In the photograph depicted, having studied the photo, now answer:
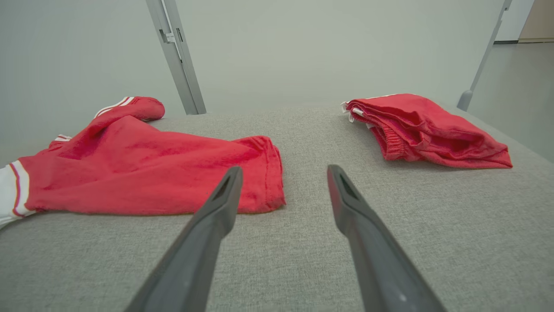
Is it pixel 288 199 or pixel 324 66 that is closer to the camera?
pixel 288 199

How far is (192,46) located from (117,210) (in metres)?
0.565

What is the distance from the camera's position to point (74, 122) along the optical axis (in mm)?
746

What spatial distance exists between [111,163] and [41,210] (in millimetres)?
86

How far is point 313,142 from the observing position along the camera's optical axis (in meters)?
0.300

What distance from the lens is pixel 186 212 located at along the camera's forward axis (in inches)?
8.45

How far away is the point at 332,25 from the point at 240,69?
0.300 metres

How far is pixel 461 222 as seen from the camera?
0.614ft

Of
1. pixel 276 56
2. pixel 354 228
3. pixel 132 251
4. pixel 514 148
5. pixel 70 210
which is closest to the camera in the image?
pixel 354 228

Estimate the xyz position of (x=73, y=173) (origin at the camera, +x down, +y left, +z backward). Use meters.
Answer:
(0.023, 0.250, -0.252)

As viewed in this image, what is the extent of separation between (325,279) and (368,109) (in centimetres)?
21.2

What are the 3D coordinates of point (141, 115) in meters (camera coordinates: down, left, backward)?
(-0.075, 0.256, -0.398)

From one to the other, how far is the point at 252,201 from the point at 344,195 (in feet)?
0.453

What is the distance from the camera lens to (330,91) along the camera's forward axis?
722 mm

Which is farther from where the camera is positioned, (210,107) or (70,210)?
(210,107)

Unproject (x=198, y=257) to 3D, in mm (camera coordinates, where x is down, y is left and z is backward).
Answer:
(32, 24, -65)

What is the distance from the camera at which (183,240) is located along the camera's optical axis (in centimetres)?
6.9

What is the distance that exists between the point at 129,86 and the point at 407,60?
907mm

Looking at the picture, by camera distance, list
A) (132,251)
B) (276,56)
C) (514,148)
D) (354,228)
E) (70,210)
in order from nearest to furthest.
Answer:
(354,228), (132,251), (70,210), (514,148), (276,56)

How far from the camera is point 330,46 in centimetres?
64.2

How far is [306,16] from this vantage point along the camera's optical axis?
59.6 cm

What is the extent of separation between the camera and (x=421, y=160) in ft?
0.790

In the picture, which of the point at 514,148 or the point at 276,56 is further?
the point at 276,56
